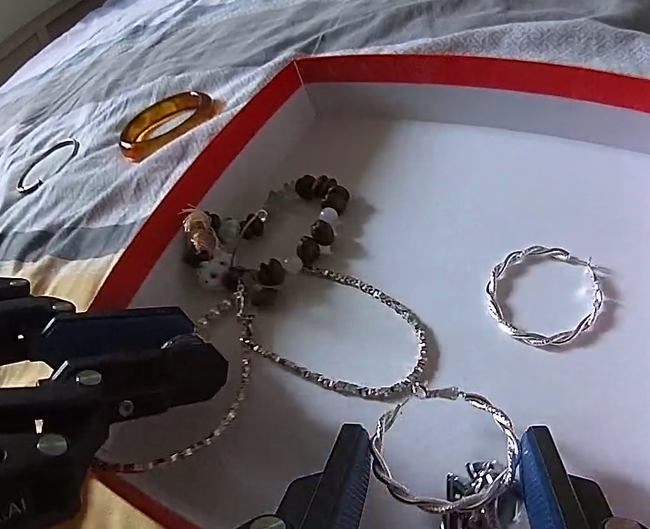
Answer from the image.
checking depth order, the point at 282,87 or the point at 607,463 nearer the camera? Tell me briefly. The point at 607,463 is closer.
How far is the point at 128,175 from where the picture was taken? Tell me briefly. Approximately 0.281 m.
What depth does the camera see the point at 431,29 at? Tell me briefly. I'd estimate 0.311 m.
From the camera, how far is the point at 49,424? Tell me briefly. Close to 0.094 m.
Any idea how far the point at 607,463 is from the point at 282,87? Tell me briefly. Roughly 0.215 m in a straight line.
